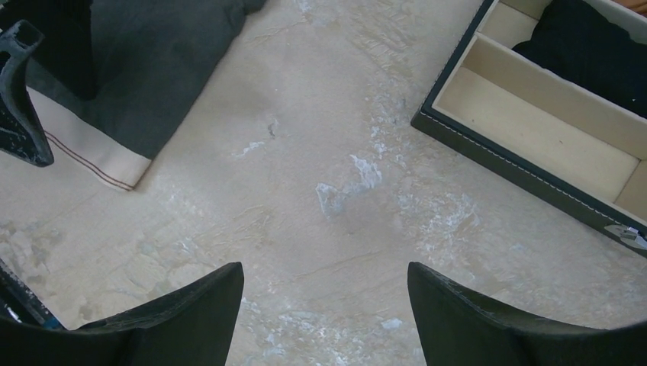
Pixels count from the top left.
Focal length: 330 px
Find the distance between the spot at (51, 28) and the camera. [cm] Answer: 24.5cm.
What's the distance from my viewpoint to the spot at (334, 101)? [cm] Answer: 28.1cm.
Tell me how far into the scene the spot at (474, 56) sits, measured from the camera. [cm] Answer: 24.8cm.
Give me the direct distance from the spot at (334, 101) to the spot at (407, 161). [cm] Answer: 7.9cm.
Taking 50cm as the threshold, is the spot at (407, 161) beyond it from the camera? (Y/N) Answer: N.
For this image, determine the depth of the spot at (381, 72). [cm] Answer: 27.8cm.
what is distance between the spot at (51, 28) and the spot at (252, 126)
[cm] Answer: 16.1cm.
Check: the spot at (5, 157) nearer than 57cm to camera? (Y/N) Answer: Y.
